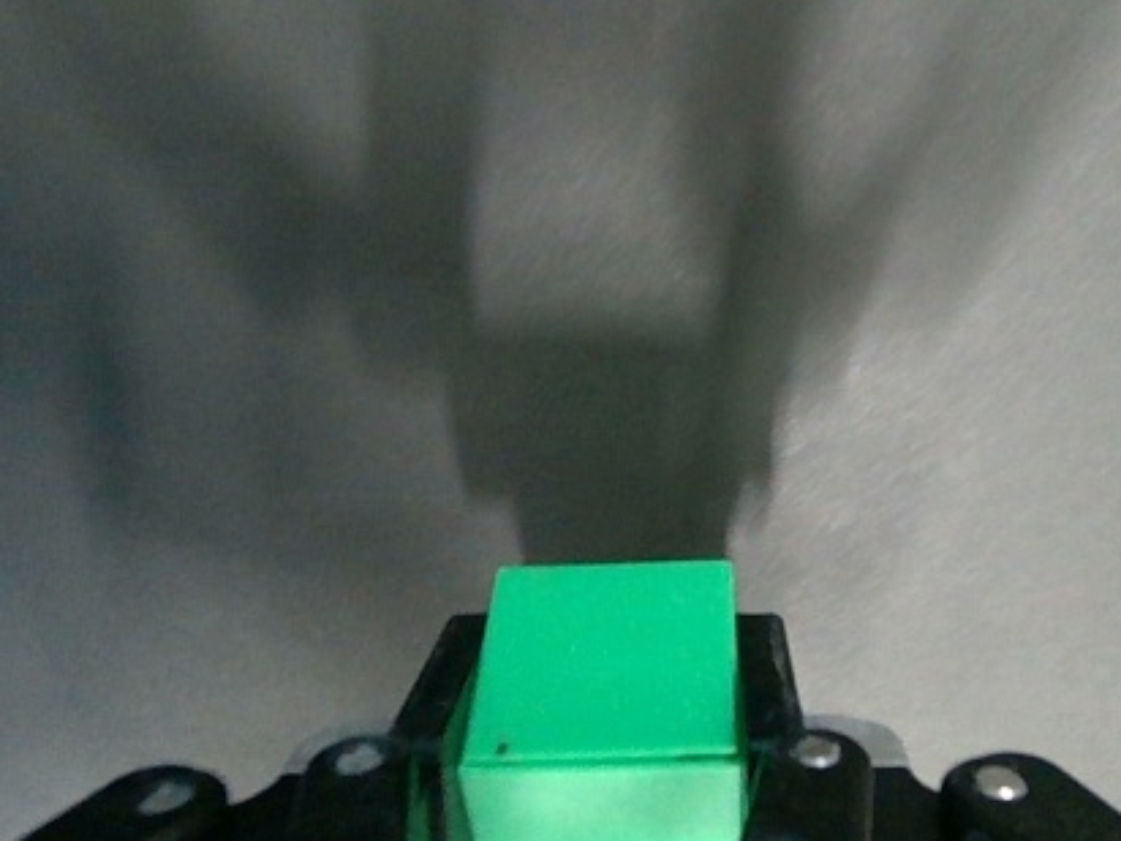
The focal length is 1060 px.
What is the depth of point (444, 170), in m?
0.150
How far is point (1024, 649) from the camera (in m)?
0.189
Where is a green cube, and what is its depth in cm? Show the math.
Location: (605, 779)
Edge pixels: (462, 749), (737, 741)
Size in the image = √((737 − 462)² + (749 − 741)²) = 275 px
True size ≈ 3.3 cm
Distance = focal length × true size / size in the image = 1060 × 3.3 / 275 = 12.7 cm
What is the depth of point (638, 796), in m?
0.126
